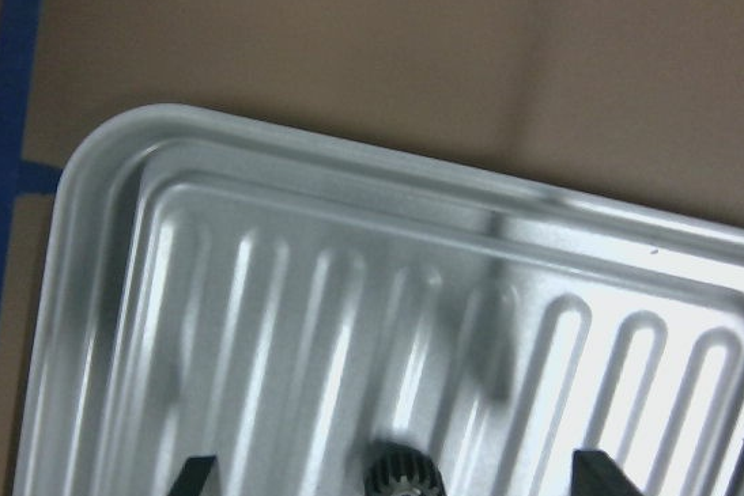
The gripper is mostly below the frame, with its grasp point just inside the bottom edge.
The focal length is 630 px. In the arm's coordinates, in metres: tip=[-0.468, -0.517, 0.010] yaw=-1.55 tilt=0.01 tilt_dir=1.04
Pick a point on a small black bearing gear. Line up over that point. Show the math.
Small black bearing gear: pixel (404, 492)
Going straight down, the gripper lands at: (391, 465)
Offset right in the image ~ 0.003 m
Offset up in the image ~ -0.008 m
Image right, in the arm's axes = (cos(yaw), sin(yaw)) = (cos(-1.55), sin(-1.55)) = (0.021, -1.000)
Image up, in the arm's axes = (-sin(yaw), cos(yaw)) = (1.000, 0.021)
Move = offset right * image right + offset up * image up = 0.003 * (0.021, -1.000) + (-0.008) * (1.000, 0.021) = (-0.008, -0.003) m
Target = tip + move = (-0.468, -0.517) + (-0.008, -0.003) = (-0.476, -0.520) m
Length of the move = sqrt((-0.008)**2 + (-0.003)**2) = 0.009 m
Lined up already (within 0.02 m)? 0.009 < 0.02, so yes
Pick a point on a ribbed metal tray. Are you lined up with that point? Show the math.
Ribbed metal tray: pixel (278, 299)
Going straight down, the gripper lands at: (391, 465)
Offset right in the image ~ -0.029 m
Offset up in the image ~ 0.043 m
Image right, in the arm's axes = (cos(yaw), sin(yaw)) = (cos(-1.55), sin(-1.55)) = (0.021, -1.000)
Image up, in the arm's axes = (-sin(yaw), cos(yaw)) = (1.000, 0.021)
Move = offset right * image right + offset up * image up = -0.029 * (0.021, -1.000) + 0.043 * (1.000, 0.021) = (0.042, 0.030) m
Target = tip + move = (-0.468, -0.517) + (0.042, 0.030) = (-0.426, -0.487) m
Length of the move = sqrt(0.042**2 + 0.030**2) = 0.052 m
Lined up (within 0.02 m)? 0.052 >= 0.02, so no
